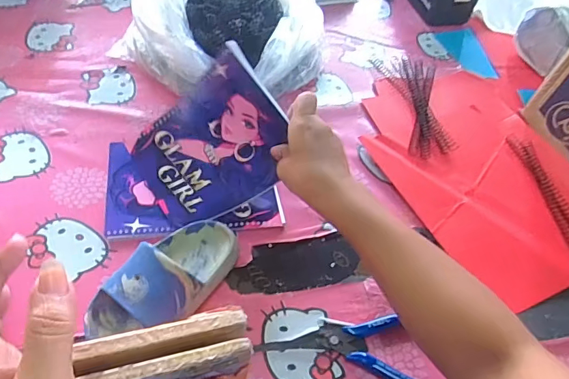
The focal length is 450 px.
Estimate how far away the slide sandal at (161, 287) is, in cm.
43.7
